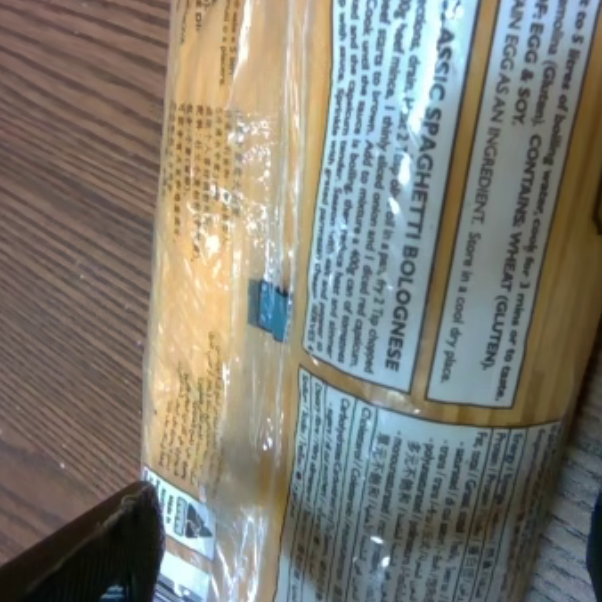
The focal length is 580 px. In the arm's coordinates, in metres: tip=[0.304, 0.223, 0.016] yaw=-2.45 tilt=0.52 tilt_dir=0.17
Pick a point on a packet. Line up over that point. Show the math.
Packet: pixel (406, 122)
Going straight down, the gripper lands at: (371, 516)
Gap right in the image ≈ 0.010 m
Gap up in the image ≈ 0.061 m
Image right, in the arm's axes = (cos(yaw), sin(yaw)) = (cos(-2.45), sin(-2.45)) = (-0.770, -0.638)
Image up, in the arm's axes = (-sin(yaw), cos(yaw)) = (0.638, -0.770)
Move = gap right × image right + gap up × image up = 0.010 × (-0.770, -0.638) + 0.061 × (0.638, -0.770) = (0.031, -0.053) m
Target = tip + move = (0.304, 0.223) + (0.031, -0.053) = (0.335, 0.170) m
Length of the move = √(0.031² + (-0.053)²) = 0.061 m
Lined up before the move (within 0.02 m)? 0.061 ≥ 0.02, so no
